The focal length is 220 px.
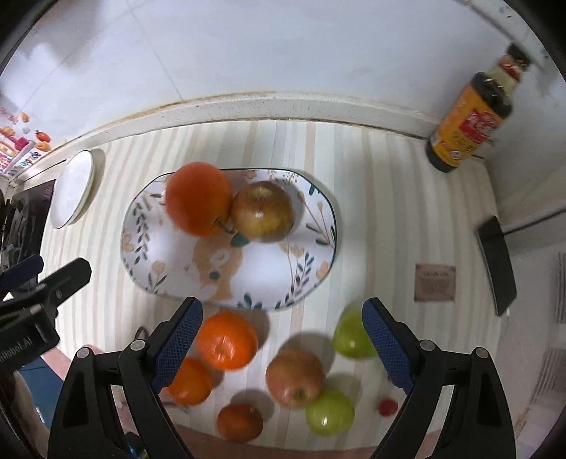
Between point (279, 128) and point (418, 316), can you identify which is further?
point (279, 128)

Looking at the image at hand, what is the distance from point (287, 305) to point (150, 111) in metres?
0.366

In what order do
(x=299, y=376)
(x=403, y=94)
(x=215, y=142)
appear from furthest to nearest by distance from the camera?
1. (x=215, y=142)
2. (x=403, y=94)
3. (x=299, y=376)

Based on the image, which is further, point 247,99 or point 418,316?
point 247,99

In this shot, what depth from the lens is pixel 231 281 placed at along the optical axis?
0.790 feet

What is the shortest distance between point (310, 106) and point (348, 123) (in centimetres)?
6.8

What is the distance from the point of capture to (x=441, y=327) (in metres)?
0.219

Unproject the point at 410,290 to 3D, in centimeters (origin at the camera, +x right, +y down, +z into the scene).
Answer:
(15.9, 6.3, 23.4)

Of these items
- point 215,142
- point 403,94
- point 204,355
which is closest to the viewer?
point 204,355

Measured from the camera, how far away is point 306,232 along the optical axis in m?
0.247

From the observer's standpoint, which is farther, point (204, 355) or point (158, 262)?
point (158, 262)

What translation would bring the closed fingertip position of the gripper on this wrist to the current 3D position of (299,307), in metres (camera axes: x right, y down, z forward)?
(0.019, 0.040, 0.110)

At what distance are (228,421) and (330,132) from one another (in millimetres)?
394

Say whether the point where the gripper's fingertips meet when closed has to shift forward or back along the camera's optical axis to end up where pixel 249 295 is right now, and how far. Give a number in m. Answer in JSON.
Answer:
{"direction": "forward", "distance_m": 0.099}

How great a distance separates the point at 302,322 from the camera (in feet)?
0.773

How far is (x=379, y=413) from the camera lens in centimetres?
20.0

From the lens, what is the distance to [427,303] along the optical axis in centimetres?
22.9

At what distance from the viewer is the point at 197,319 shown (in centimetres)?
9.8

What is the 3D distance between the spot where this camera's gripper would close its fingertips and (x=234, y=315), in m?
0.108

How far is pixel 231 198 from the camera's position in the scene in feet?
0.711

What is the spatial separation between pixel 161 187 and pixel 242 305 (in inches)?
7.64

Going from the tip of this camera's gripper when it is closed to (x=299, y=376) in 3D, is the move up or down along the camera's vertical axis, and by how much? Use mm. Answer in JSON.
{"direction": "down", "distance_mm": 89}

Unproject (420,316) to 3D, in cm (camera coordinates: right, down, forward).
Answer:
(17.5, 9.7, 22.6)

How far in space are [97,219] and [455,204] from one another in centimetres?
59.0

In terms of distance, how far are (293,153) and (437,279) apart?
0.259 metres

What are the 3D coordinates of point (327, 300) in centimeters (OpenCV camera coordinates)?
(5.1, 6.8, 23.9)

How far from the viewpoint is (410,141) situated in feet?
0.909
